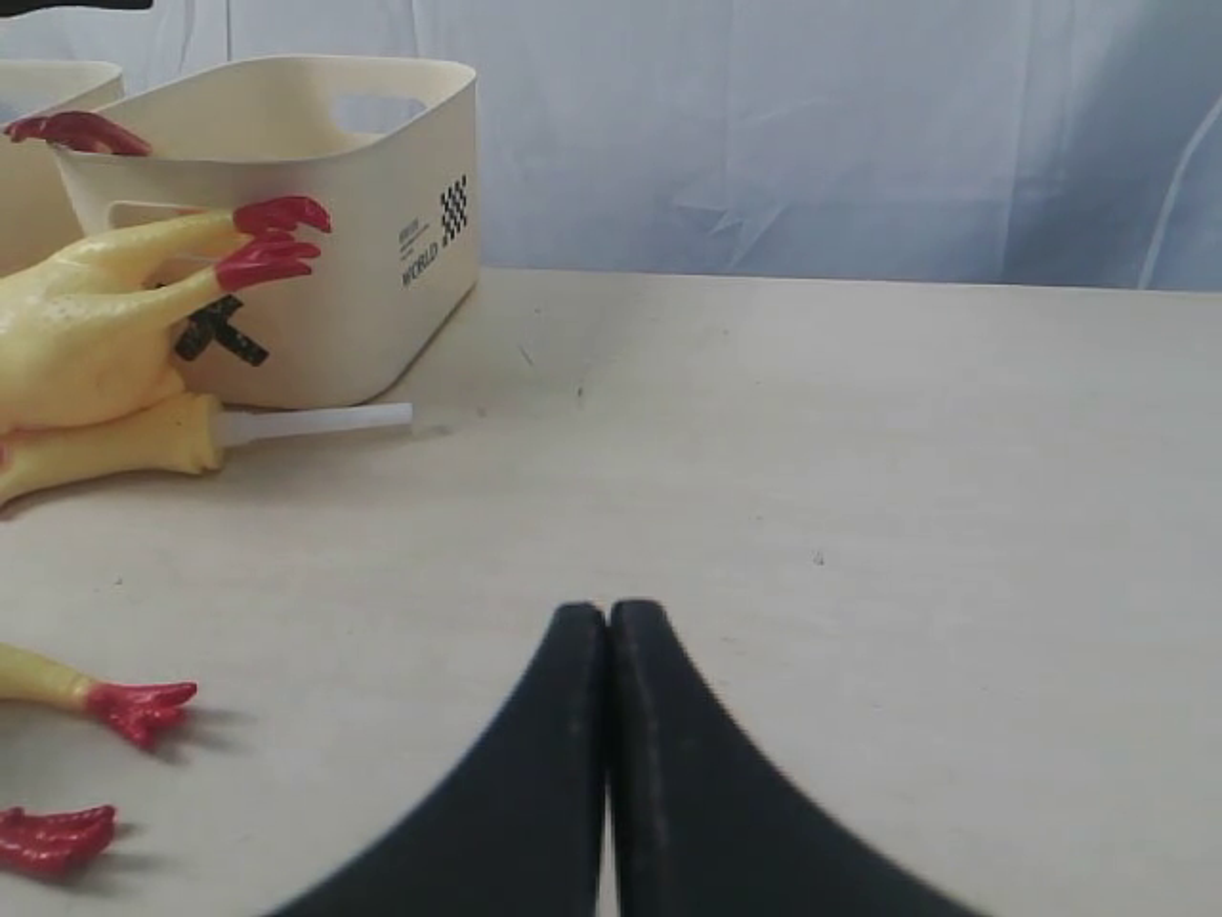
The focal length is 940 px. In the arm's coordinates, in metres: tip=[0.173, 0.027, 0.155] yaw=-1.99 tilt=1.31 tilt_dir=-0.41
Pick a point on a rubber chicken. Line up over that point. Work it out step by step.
Rubber chicken: pixel (41, 845)
Spot straight below the gripper: below the image
Gap right in the image ≈ -0.173 m
Gap up in the image ≈ 0.083 m
Image right, in the arm's axes = (cos(yaw), sin(yaw)) = (cos(-1.99), sin(-1.99)) = (-0.407, -0.913)
Image up, in the arm's axes = (-sin(yaw), cos(yaw)) = (0.913, -0.407)
Move = gap right * image right + gap up * image up = -0.173 * (-0.407, -0.913) + 0.083 * (0.913, -0.407) = (0.146, 0.124) m
New position = tip + move = (0.173, 0.027) + (0.146, 0.124) = (0.319, 0.151) m
Distance to move = sqrt(0.146^2 + 0.124^2) = 0.192 m
Lined up to begin with (within 0.02 m)? 0.192 >= 0.02, so no
